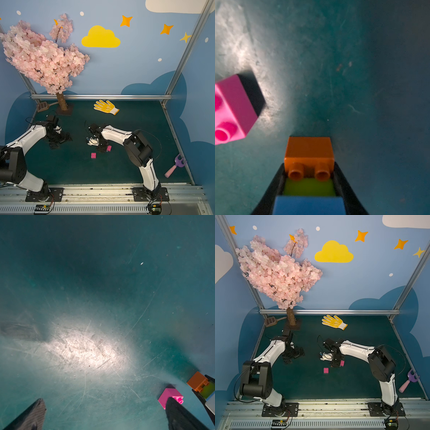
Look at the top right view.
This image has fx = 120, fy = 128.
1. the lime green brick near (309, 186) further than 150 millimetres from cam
nope
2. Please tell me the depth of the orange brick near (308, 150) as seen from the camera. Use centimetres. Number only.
7.9
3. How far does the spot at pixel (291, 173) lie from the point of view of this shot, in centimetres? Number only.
7.2
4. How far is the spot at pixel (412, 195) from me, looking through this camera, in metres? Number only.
0.134
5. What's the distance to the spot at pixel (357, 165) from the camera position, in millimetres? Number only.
110
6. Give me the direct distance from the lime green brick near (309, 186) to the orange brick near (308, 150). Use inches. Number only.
0.7
